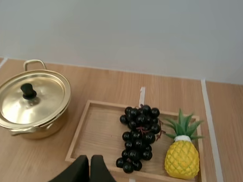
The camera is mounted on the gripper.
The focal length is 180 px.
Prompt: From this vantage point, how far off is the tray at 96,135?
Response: 400 mm.

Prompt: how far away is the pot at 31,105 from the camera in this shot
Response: 367 mm.

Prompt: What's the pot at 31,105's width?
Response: 166 mm.

